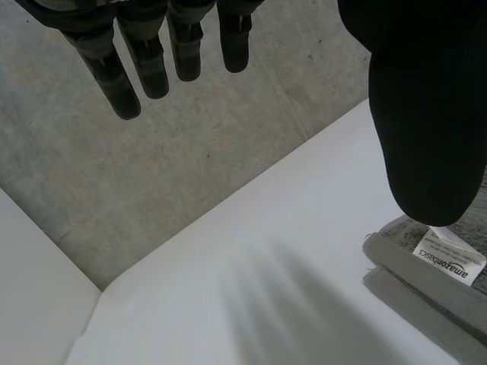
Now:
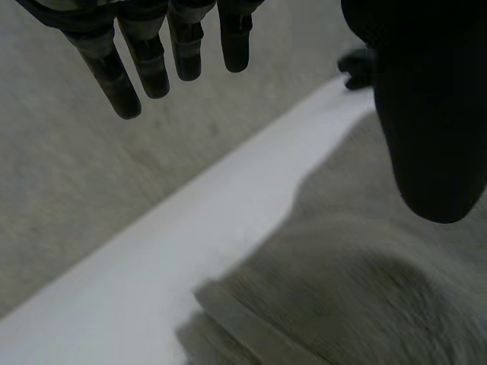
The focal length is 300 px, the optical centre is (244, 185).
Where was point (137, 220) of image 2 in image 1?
[288, 153]
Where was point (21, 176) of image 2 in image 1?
[199, 109]
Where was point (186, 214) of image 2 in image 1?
[352, 143]
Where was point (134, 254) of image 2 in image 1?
[303, 178]
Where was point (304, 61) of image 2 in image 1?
out of view
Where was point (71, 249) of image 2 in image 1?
[234, 175]
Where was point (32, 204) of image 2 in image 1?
[206, 134]
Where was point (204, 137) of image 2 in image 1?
[355, 71]
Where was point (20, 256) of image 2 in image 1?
[198, 178]
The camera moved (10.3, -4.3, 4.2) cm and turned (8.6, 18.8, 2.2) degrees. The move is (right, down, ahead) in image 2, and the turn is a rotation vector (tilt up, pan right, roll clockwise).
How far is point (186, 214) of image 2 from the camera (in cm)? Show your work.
Match in image 1: (352, 143)
Lens distortion: small
With the camera's turn undone = (352, 143) rotated by (-8.6, -18.8, -2.2) degrees = (248, 188)
Disparity in x = 248 - 186 = 62 px
Pixels from centre = 248 - 244 = 4 px
Depth = (focal length · move right - pixels from centre · move ahead) / disparity = (300 · 10.3 - 4 · 4.2) / 62 = (3090 - 16.8) / 62 = 3073.2 / 62 = 49.6 cm
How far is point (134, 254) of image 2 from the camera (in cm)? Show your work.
Match in image 1: (303, 178)
Lens distortion: small
With the camera's turn undone = (303, 178) rotated by (-8.6, -18.8, -2.2) degrees = (204, 223)
Disparity in x = 204 - 134 = 70 px
Pixels from centre = 204 - 244 = -40 px
Depth = (focal length · move right - pixels from centre · move ahead) / disparity = (300 · 10.3 - (-40) · 4.2) / 70 = (3090 - (-168)) / 70 = 3258 / 70 = 46.5 cm
